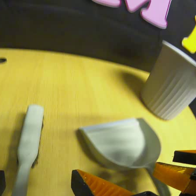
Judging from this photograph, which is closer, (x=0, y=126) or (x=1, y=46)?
(x=0, y=126)

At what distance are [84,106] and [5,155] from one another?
0.25 metres

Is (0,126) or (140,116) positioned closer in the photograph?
(0,126)

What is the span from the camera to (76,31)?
523 millimetres

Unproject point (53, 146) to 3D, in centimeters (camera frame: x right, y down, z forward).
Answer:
(-8.8, 11.6, 26.6)

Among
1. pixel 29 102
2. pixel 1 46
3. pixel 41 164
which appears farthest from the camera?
pixel 1 46

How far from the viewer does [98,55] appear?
65.7cm

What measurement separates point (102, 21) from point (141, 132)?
1.529ft

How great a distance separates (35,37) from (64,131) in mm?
479

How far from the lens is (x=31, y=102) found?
1.098 ft

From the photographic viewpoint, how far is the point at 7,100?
31.0 cm

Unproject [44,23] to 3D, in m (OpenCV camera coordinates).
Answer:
(-0.174, -0.347, 0.462)

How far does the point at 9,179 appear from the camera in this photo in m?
0.17

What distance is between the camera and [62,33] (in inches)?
20.59

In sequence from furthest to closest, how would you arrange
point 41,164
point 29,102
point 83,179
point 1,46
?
point 1,46, point 29,102, point 41,164, point 83,179

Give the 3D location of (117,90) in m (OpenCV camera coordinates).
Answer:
(0.073, -0.033, 0.518)

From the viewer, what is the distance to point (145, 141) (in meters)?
0.36

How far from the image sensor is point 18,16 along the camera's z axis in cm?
40.3

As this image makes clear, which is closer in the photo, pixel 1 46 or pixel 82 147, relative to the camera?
pixel 82 147

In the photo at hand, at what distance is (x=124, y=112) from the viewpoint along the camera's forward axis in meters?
0.43

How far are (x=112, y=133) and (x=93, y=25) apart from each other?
1.494 feet

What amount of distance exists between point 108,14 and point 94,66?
271 millimetres

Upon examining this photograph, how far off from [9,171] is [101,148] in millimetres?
205
